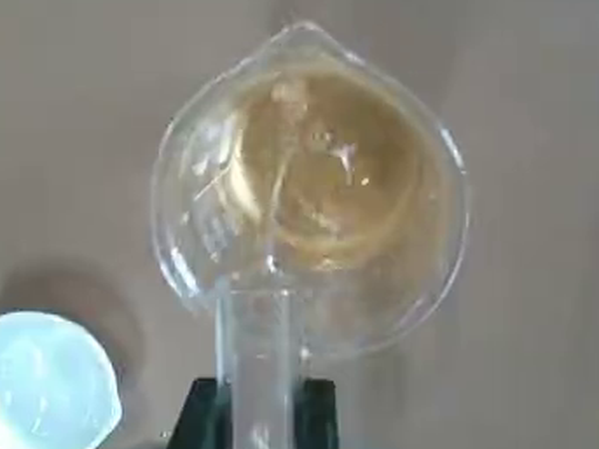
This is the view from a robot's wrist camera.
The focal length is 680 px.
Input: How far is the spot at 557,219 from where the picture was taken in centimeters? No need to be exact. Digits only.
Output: 26
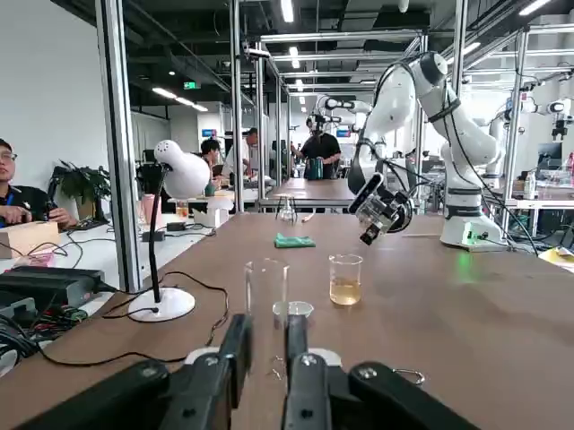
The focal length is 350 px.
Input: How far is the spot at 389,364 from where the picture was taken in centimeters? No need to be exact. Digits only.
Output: 55
